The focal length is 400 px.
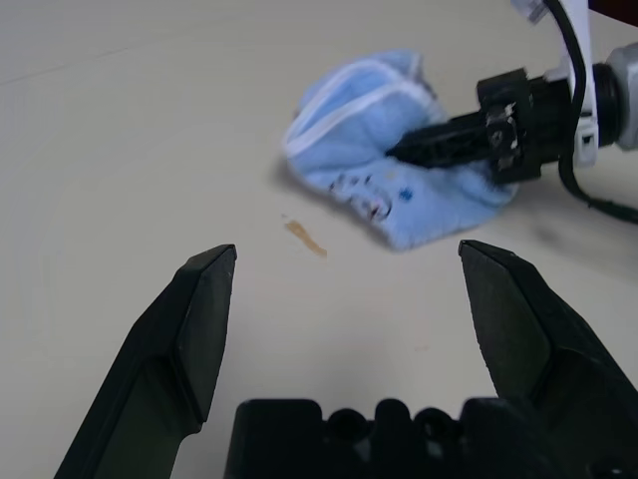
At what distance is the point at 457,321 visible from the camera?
0.24 m

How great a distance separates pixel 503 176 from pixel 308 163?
136 millimetres

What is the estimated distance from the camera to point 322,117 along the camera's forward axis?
0.28 meters

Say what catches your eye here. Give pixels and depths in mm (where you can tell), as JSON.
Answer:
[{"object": "rag", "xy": [399, 190], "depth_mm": 277}, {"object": "water", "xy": [306, 238]}]

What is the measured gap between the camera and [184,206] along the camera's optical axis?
27.1cm

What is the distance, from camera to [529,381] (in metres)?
0.08

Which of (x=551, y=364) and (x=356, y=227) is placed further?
(x=356, y=227)

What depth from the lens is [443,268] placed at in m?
0.26

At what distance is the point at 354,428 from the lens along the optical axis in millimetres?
62

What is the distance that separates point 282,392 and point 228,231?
112 mm

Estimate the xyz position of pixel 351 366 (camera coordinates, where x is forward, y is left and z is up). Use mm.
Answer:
(213, -17, -68)

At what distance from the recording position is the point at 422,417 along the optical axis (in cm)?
6.0

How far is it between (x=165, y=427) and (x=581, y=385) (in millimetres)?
81

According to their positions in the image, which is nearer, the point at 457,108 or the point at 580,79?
the point at 580,79

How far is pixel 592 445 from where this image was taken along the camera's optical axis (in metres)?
0.07

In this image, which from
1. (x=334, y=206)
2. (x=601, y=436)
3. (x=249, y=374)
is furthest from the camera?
(x=334, y=206)

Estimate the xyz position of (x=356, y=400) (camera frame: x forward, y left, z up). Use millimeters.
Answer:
(201, -19, -82)

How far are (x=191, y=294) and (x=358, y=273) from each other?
6.76 inches
